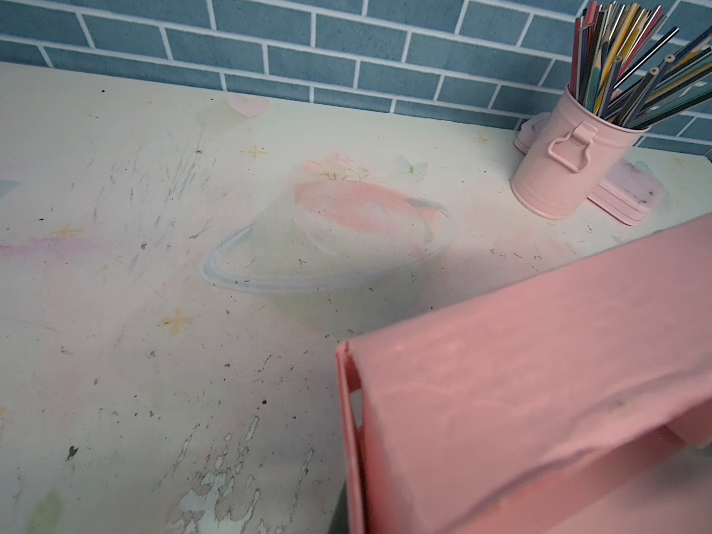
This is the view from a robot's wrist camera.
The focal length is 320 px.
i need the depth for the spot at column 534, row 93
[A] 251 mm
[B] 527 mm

B

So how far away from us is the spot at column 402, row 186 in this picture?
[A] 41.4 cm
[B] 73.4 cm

A

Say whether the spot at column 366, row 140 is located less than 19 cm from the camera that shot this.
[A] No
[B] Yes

A

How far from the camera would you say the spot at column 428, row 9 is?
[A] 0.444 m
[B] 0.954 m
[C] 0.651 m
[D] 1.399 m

A

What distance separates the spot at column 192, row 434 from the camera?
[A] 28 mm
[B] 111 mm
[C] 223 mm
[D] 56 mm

C

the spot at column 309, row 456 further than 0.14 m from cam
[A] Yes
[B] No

A

